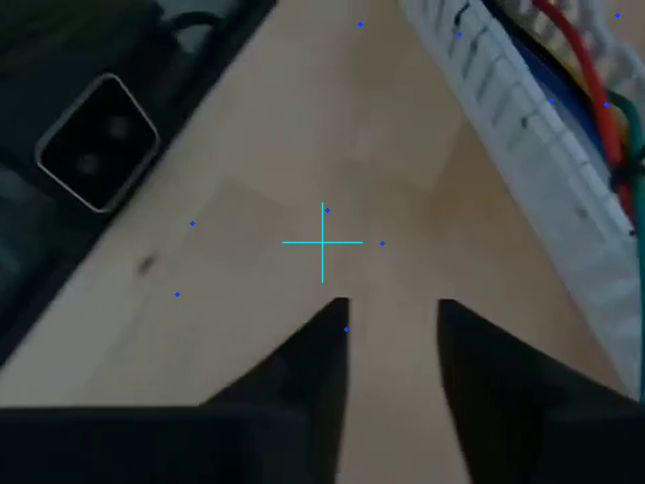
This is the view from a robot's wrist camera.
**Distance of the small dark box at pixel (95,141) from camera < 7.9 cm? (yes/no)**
No.

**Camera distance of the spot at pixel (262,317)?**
About 18.2 cm.

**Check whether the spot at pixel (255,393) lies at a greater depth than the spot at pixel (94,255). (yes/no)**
No.

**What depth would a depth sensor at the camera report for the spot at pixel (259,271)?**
About 18.9 cm.

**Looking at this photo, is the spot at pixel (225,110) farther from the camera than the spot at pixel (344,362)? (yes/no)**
Yes.

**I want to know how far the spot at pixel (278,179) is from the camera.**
About 20.4 cm.

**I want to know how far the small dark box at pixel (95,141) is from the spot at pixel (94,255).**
About 5.4 cm.

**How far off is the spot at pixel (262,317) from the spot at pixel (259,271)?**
About 2.0 cm.

